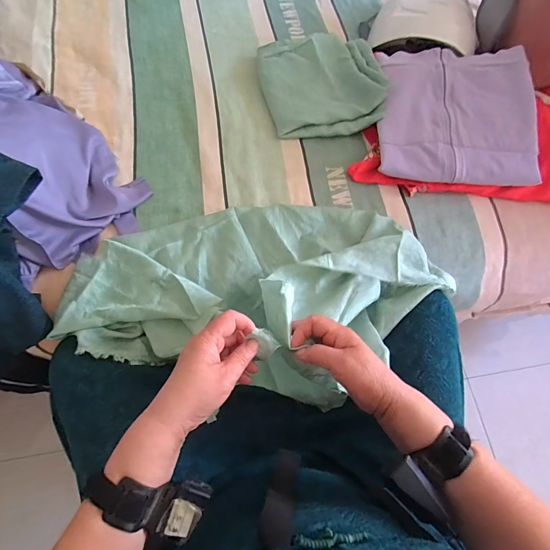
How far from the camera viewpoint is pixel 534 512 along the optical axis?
12.51 inches

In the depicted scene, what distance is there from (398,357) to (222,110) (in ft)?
1.923

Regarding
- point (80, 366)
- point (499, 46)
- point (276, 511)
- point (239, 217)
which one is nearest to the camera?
point (276, 511)

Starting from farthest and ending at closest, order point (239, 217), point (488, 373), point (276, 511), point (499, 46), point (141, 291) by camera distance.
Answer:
1. point (488, 373)
2. point (499, 46)
3. point (239, 217)
4. point (141, 291)
5. point (276, 511)

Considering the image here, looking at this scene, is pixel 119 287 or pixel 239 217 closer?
pixel 119 287

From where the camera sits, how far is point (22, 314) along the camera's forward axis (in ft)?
1.793

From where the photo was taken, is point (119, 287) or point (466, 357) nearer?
point (119, 287)

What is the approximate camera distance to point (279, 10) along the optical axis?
32.44 inches

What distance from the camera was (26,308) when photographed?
0.550 meters

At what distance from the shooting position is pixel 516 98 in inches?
24.90

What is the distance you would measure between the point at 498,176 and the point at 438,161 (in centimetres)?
11.1

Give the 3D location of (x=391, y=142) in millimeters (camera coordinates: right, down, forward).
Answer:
(220, -251, 648)

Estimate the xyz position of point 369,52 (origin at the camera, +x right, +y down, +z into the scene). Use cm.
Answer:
(20.3, -47.5, 73.2)

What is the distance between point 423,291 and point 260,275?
0.903 feet

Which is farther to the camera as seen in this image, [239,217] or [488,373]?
[488,373]

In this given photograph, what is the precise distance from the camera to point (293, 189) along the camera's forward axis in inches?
26.12

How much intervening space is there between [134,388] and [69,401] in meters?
0.088

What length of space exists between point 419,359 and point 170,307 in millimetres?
397

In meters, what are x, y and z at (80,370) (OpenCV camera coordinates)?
(-0.289, 0.141, 0.507)

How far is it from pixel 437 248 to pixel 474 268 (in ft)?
0.269

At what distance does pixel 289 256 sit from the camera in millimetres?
596

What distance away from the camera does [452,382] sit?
50.9 centimetres

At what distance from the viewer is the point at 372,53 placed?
2.393 feet
